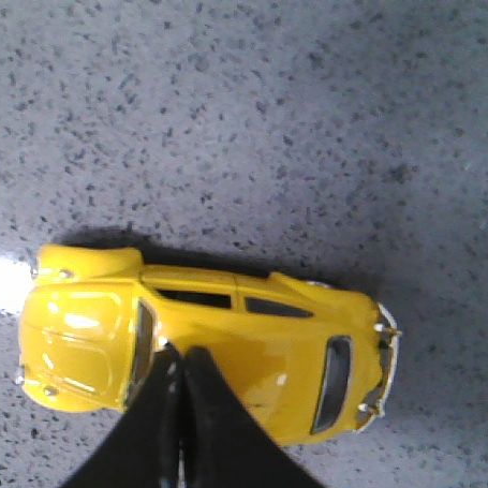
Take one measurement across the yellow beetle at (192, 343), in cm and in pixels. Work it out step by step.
Physical size ≈ 10.7 cm
Opposite edges: (20, 317), (392, 375)
Size in pixels = sqrt((392 - 20)^2 + (375 - 317)^2) = 376 px
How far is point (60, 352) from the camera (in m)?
0.14
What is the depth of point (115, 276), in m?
0.14
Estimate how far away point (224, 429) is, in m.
0.08
